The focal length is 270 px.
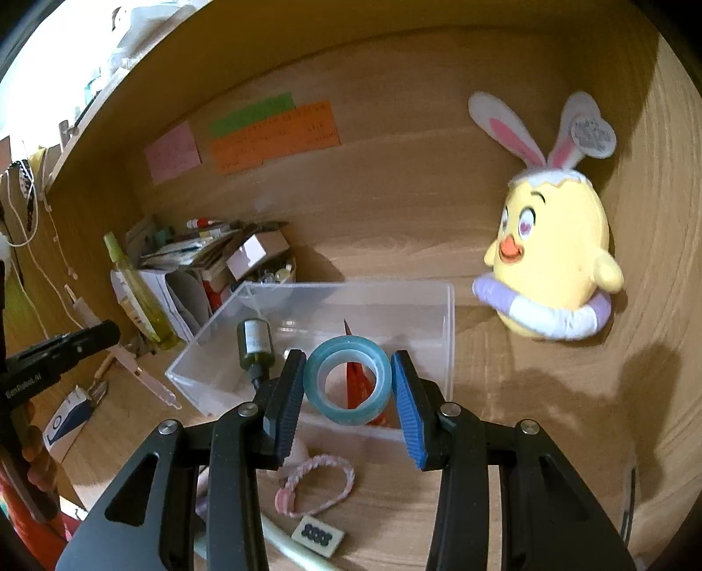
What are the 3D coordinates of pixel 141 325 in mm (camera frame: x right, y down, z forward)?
(-364, 59, 381)

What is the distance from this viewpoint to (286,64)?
0.259 m

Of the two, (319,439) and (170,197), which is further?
(170,197)

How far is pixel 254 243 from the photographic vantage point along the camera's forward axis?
1.177ft

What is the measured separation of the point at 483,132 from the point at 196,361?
427 mm

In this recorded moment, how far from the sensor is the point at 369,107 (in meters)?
0.280

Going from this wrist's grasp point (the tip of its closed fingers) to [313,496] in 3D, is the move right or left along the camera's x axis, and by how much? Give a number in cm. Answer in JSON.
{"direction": "left", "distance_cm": 2.8}

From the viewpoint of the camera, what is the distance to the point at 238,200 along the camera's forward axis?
40.3 cm

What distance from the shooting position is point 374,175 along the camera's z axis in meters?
0.333

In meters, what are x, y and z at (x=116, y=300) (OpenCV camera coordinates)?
(-0.468, 0.018, 0.409)

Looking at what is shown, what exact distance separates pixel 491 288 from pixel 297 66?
1.167 ft

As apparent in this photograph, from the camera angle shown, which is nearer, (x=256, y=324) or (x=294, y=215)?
(x=256, y=324)

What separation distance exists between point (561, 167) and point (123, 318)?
2.427ft

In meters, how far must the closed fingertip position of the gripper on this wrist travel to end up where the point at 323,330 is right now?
0.220

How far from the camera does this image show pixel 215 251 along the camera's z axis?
37.0 cm

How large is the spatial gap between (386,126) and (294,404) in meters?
0.323

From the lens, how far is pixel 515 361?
0.788 feet

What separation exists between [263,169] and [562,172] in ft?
1.260

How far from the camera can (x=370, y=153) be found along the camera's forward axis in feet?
1.037

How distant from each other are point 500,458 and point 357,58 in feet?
1.256

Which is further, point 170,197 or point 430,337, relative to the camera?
point 170,197

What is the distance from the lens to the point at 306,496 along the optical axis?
179 millimetres

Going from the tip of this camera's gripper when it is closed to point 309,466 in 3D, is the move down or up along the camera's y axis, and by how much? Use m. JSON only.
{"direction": "down", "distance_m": 0.101}

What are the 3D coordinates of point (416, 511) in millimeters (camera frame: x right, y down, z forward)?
(53, 167, 151)

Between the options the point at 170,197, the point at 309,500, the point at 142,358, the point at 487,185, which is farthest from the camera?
the point at 170,197

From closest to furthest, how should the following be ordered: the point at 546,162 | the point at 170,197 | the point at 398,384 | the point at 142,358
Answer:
the point at 398,384
the point at 546,162
the point at 142,358
the point at 170,197

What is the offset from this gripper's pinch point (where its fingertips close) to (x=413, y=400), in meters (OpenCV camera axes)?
(0.022, 0.000, -0.045)
